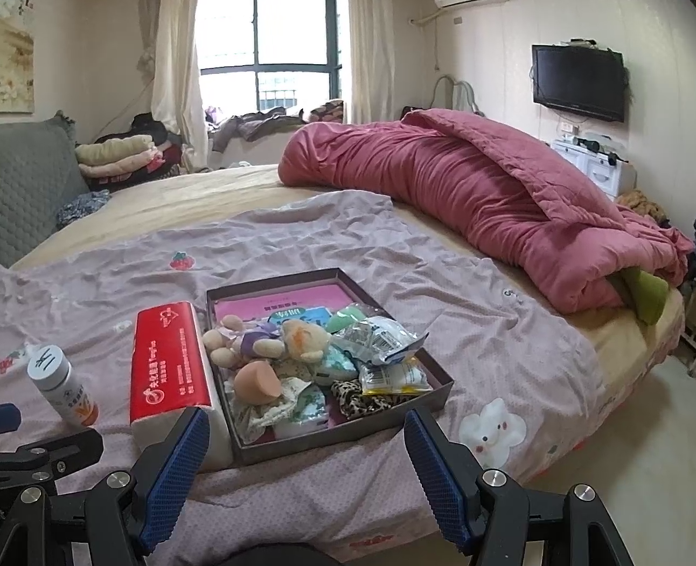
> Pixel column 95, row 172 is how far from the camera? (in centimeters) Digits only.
150.8
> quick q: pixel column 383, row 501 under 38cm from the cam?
Yes
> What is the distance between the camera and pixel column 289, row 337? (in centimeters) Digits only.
30.7
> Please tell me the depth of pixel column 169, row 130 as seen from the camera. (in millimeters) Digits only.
2288
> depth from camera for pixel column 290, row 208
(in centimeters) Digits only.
87.2
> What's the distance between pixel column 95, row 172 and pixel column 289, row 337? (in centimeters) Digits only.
203.0
